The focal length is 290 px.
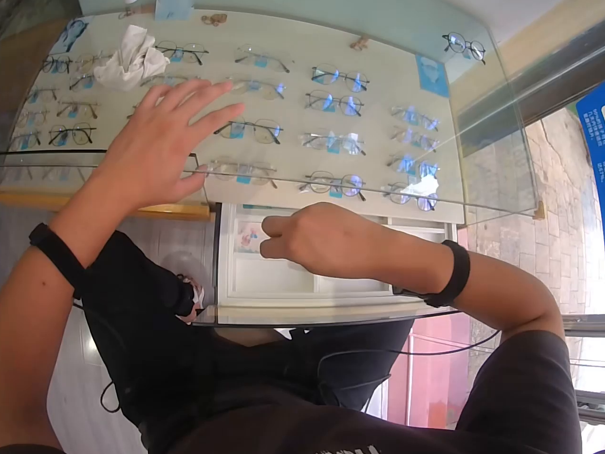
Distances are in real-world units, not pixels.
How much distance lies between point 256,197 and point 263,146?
0.324ft

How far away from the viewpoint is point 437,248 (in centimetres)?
29.3

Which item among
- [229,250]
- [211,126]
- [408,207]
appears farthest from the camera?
[408,207]

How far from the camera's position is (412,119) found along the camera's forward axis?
0.644 metres

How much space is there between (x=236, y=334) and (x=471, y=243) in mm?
1883

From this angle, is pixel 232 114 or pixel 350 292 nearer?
pixel 232 114

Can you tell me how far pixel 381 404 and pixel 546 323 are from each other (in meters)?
1.163

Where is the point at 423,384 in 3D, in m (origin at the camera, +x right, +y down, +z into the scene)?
(0.580, 0.800, 1.220)

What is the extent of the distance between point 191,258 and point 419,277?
99.2 cm

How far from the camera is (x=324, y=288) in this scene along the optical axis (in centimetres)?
56.2

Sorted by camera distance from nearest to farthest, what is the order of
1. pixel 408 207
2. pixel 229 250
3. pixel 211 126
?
pixel 211 126 → pixel 229 250 → pixel 408 207

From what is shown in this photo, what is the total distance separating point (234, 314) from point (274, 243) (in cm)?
24.6

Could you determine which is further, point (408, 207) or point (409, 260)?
point (408, 207)

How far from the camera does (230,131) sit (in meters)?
0.531

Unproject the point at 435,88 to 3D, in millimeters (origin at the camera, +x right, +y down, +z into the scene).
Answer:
(356, -389, 685)

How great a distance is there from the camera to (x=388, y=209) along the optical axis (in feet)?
1.972

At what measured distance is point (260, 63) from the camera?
567 mm

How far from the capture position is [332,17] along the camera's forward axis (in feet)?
2.066

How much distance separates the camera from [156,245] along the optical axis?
3.518ft

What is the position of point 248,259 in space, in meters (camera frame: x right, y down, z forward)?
(-0.103, 0.060, 0.540)

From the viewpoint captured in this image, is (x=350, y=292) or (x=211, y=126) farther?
(x=350, y=292)

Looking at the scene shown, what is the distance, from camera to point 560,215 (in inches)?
88.25

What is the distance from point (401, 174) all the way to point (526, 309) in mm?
413
